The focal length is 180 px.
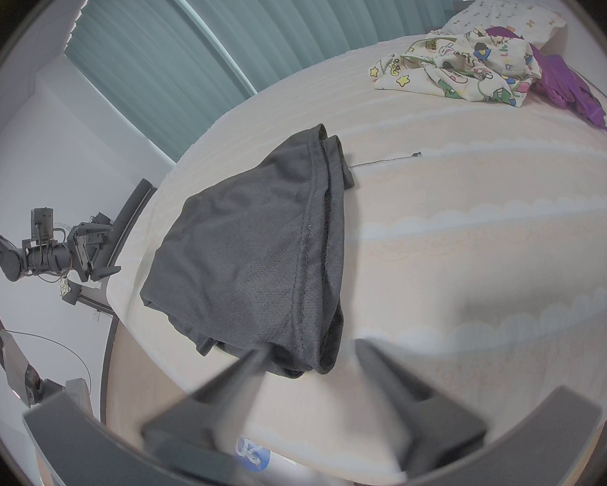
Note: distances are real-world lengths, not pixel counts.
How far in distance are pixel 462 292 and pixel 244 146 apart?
445 mm

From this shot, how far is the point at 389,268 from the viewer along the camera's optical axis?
10.6cm

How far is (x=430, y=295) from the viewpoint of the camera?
8.5 cm

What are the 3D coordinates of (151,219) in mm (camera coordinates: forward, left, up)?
(530, 544, 92)

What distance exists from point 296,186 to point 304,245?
0.09 metres

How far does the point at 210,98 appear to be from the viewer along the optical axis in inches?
51.76

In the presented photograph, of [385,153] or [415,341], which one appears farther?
[385,153]

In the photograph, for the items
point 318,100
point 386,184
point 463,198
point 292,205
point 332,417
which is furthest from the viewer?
point 318,100

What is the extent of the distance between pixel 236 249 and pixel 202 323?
87 mm

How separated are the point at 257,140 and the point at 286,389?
41.6cm

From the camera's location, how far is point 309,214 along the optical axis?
0.16m

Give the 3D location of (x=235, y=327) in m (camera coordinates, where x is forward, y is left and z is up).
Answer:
(0.143, 0.060, -0.074)

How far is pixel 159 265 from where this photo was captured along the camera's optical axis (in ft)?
0.87

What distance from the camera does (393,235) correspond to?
0.12 meters

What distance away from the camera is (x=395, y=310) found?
0.09 m

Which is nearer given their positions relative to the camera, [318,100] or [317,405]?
[317,405]

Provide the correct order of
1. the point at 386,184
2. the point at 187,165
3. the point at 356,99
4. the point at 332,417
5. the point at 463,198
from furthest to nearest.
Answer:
the point at 187,165 → the point at 356,99 → the point at 386,184 → the point at 463,198 → the point at 332,417

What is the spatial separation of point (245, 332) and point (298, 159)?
20.4 cm

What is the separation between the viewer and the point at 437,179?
0.12 meters

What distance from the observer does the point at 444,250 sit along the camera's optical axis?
3.67 inches

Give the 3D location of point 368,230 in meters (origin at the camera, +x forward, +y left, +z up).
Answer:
(0.127, -0.047, 0.009)

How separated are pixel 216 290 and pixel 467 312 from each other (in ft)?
0.69
